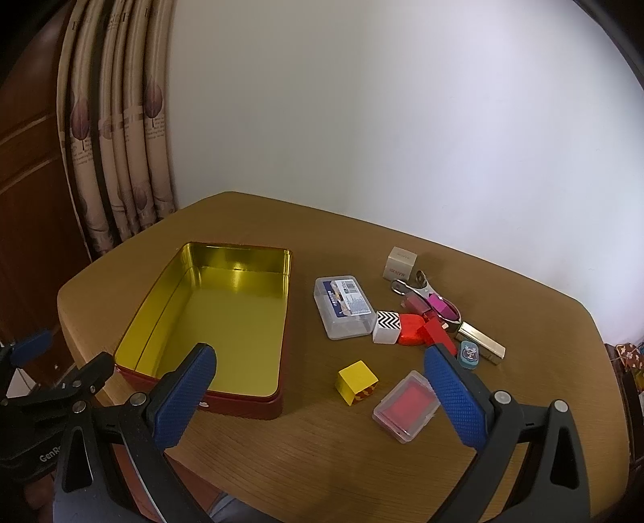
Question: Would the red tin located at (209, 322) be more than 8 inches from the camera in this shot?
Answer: yes

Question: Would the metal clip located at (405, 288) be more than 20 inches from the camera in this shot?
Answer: no

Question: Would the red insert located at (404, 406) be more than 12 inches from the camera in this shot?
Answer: no

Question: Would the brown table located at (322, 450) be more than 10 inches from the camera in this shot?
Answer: no

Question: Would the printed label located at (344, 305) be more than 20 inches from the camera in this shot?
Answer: no

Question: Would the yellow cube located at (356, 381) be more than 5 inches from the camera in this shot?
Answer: yes

